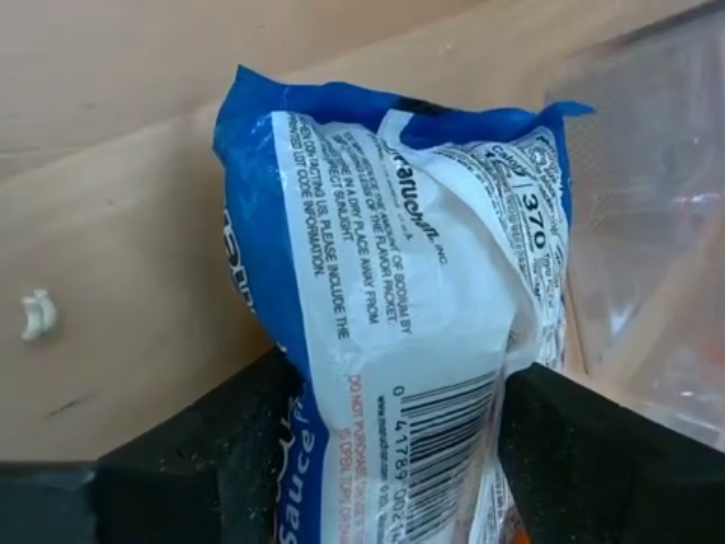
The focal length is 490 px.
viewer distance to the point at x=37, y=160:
7.9cm.
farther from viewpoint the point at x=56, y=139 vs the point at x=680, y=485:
The point at x=56, y=139.
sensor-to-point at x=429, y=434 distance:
8.0cm.
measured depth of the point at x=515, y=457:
8.9cm.
